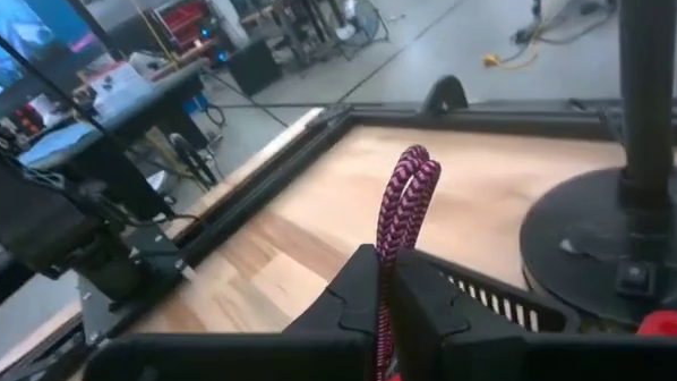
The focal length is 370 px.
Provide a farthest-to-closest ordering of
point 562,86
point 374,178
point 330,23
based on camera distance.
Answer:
1. point 330,23
2. point 562,86
3. point 374,178

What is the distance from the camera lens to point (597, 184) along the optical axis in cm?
23.8

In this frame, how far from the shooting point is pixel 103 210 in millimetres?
385

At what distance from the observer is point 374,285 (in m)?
0.078

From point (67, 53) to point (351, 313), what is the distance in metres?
0.898

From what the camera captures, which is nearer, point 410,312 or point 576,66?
point 410,312

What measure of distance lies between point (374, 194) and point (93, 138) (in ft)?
2.171

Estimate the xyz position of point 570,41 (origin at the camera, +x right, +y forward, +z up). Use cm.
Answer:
(155.5, 242.6, 99.9)

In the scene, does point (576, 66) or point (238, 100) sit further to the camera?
point (238, 100)

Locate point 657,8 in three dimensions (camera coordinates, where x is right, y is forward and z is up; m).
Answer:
(0.141, 0.159, 0.080)

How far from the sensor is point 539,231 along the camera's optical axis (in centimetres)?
22.9

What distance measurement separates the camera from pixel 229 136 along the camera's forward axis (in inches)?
140.61

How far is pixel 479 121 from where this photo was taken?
15.72 inches

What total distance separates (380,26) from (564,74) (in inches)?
100.52

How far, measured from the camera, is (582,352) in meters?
0.035

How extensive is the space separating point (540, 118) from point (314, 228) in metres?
0.253

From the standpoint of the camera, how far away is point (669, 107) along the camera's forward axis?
18.5 centimetres

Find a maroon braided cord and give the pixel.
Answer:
[404,204]
